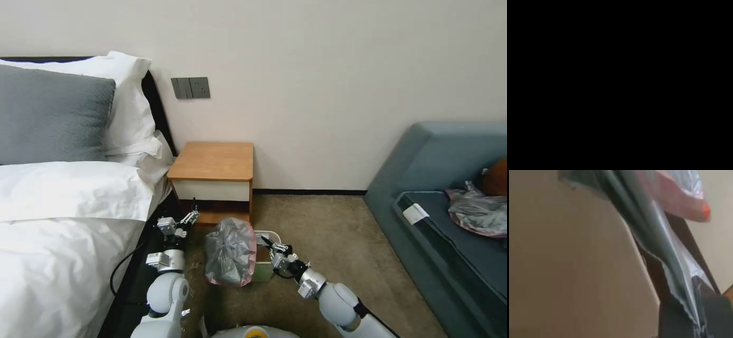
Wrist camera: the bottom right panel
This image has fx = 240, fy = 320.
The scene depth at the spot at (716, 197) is 369 mm.
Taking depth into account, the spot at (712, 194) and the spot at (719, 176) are 25 mm apart.
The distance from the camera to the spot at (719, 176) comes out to 370 mm.
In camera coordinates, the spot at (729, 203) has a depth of 353 mm.
